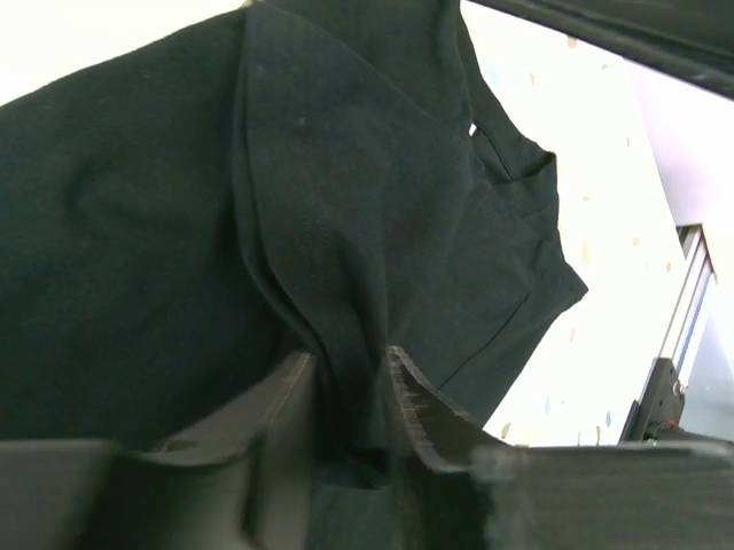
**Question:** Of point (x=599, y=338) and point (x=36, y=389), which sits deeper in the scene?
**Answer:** As for point (x=599, y=338) and point (x=36, y=389), the farther away is point (x=599, y=338).

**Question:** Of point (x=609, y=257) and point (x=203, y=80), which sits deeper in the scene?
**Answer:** As for point (x=609, y=257) and point (x=203, y=80), the farther away is point (x=609, y=257).

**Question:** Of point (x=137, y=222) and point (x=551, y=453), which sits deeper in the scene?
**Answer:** As for point (x=137, y=222) and point (x=551, y=453), the farther away is point (x=137, y=222).

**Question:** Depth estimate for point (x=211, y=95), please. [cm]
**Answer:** In camera coordinates, point (x=211, y=95) has a depth of 15.6 cm.

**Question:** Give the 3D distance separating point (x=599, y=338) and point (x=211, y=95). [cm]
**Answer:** The Euclidean distance from point (x=599, y=338) to point (x=211, y=95) measures 34.9 cm.

